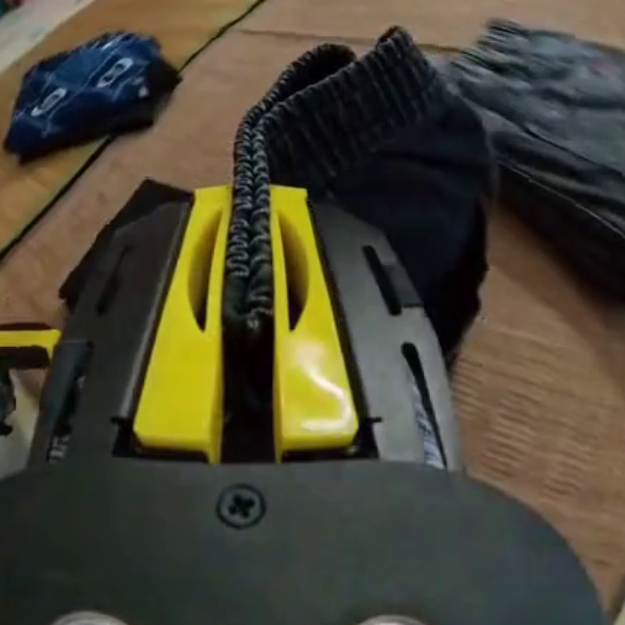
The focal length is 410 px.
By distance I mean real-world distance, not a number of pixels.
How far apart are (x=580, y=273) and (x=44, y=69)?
95.0 centimetres

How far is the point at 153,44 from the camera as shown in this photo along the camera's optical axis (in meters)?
0.64

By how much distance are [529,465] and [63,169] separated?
30.03 inches

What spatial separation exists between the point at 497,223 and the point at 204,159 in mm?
399

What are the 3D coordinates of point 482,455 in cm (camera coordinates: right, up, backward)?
(13.3, -11.6, -31.3)

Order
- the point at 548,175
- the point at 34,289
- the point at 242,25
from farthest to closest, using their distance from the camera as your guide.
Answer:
the point at 242,25 > the point at 34,289 > the point at 548,175

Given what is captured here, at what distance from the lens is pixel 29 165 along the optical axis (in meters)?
0.63

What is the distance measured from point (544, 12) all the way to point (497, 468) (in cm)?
71.4

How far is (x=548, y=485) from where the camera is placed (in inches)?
11.44

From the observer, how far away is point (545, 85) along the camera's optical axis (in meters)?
0.38

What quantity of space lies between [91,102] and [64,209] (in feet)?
0.69

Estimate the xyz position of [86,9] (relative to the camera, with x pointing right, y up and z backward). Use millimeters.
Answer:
(-851, 1112, -1091)

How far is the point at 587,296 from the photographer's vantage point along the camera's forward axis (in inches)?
13.51

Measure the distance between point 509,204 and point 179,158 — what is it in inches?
17.80

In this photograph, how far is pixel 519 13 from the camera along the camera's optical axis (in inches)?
21.56

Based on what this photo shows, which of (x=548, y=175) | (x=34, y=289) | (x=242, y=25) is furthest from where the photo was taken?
(x=242, y=25)

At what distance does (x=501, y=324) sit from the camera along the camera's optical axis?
0.35 m

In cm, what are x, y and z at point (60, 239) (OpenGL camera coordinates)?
(-37.2, 9.0, -52.8)

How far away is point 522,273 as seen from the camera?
36.8 cm

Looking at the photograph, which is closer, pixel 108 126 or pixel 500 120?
pixel 500 120

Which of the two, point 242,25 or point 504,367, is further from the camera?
point 242,25

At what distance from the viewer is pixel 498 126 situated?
0.35 m

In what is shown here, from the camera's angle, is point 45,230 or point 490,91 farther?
point 45,230
